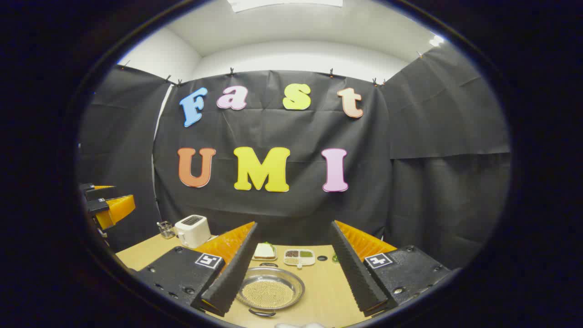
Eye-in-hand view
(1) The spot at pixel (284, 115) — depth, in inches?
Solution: 36.5 in, roughly.
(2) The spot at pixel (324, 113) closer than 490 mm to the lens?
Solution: no
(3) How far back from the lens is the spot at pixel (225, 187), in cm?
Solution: About 86.2 cm from the camera.
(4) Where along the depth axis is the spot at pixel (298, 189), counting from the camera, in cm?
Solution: I'd estimate 88.3 cm.
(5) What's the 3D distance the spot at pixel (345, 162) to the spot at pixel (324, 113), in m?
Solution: Straight line: 0.408 m.
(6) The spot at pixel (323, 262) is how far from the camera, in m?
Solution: It's about 0.557 m away.
